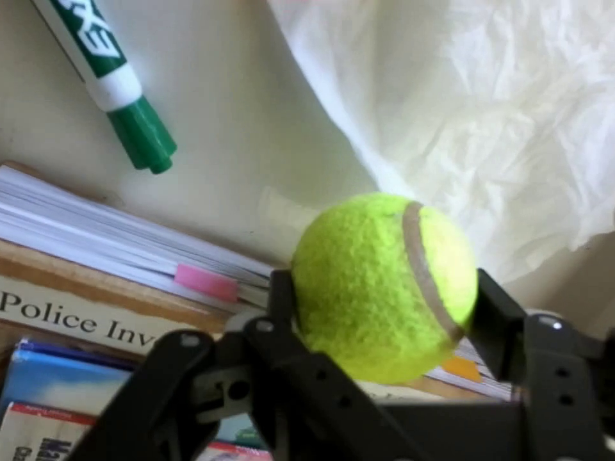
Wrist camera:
Query: Estimate the green tennis ball near 383,264's real width, not how big it looks in the image. (Unit: inches) Answer in a sentence.
Result: The estimated width of the green tennis ball near 383,264 is 2.2 inches.
